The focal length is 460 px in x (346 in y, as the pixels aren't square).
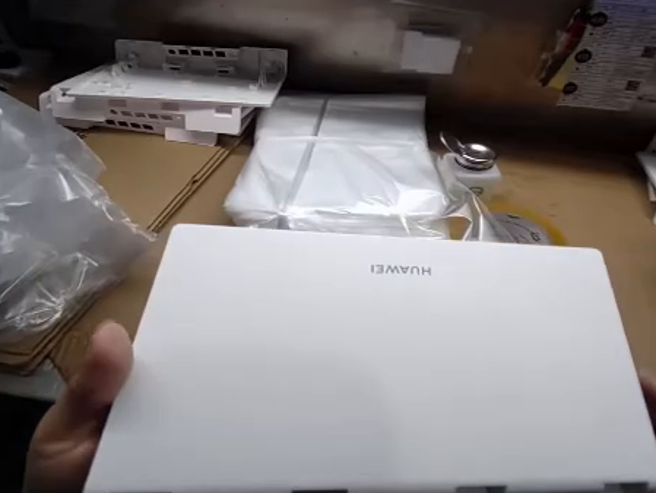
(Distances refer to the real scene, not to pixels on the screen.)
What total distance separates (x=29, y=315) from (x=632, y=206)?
2.025 ft

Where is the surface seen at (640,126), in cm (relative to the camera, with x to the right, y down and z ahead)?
(43.8, -21.5, 56.8)

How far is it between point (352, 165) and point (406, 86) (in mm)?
198

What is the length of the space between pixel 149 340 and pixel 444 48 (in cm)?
50.6

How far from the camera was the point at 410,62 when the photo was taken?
0.521 metres

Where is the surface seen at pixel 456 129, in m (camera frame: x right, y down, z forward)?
(0.186, -0.220, 0.616)

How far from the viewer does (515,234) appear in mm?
447

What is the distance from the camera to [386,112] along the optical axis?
56.9 centimetres

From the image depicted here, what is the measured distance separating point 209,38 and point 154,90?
180 millimetres

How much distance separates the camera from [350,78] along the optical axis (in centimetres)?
56.6

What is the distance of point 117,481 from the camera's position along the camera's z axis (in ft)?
0.667

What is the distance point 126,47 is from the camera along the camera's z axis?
575 millimetres

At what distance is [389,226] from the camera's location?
44.4 centimetres

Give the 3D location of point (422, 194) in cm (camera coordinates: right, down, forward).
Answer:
(9.8, -7.0, 46.0)

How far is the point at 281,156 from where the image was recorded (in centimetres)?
49.2

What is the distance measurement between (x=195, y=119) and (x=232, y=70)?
12.2 cm

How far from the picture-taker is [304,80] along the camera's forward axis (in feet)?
1.912

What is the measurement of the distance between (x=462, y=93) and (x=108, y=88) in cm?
44.0
